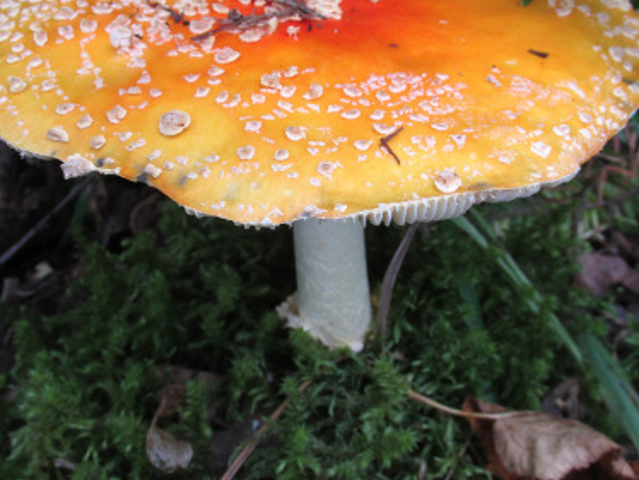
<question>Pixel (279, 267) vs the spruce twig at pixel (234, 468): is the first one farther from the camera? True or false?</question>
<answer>True.</answer>
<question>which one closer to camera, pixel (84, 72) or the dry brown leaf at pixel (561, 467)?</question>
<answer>pixel (84, 72)</answer>
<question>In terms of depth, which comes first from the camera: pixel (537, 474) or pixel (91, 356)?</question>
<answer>Pixel (537, 474) is nearer the lens.</answer>
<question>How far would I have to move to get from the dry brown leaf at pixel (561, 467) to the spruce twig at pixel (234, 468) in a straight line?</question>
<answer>My estimate is 7.6 centimetres.</answer>
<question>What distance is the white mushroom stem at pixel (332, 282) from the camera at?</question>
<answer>20.1 centimetres or so.</answer>
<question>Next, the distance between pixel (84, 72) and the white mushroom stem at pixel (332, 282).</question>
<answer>approx 8.1 centimetres</answer>
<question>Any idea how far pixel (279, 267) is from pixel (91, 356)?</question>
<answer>5.7 centimetres or so.</answer>
